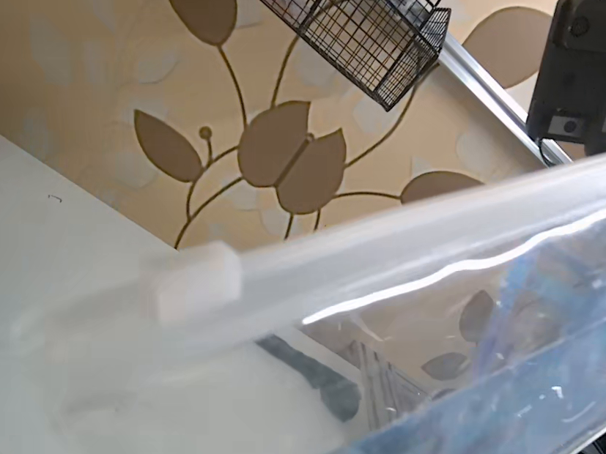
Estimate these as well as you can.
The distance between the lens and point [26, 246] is 50.5 cm.
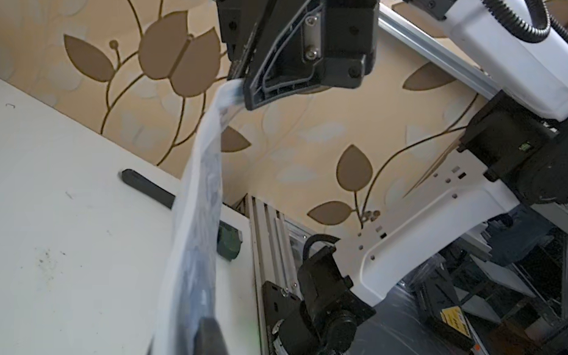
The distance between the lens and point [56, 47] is 66.2 cm.
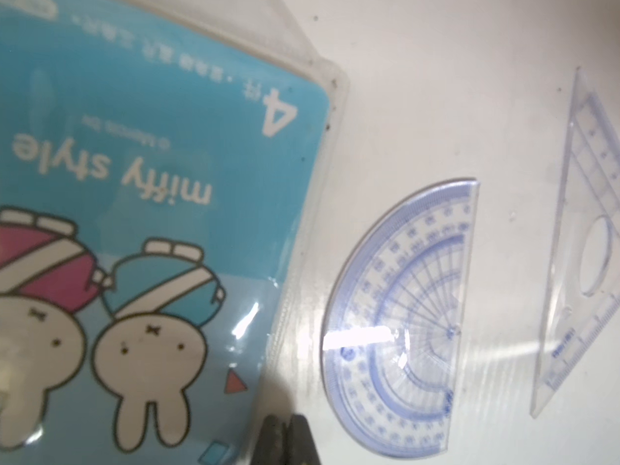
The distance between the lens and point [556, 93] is 10.8 cm.
